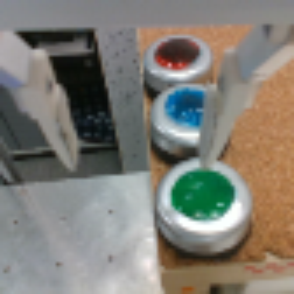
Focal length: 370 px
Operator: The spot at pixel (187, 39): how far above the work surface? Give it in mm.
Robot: 41 mm
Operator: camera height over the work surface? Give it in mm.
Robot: 260 mm
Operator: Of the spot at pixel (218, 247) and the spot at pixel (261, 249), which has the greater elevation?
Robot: the spot at pixel (218, 247)
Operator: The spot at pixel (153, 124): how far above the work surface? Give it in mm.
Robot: 37 mm
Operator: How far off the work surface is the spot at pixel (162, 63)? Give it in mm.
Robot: 39 mm
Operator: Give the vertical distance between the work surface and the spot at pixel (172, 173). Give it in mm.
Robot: 36 mm
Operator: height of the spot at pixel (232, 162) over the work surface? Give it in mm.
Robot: 0 mm
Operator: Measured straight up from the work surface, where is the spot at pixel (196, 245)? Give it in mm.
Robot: 24 mm
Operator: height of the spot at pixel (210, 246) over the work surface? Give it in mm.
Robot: 23 mm
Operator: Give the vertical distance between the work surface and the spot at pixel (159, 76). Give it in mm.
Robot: 35 mm
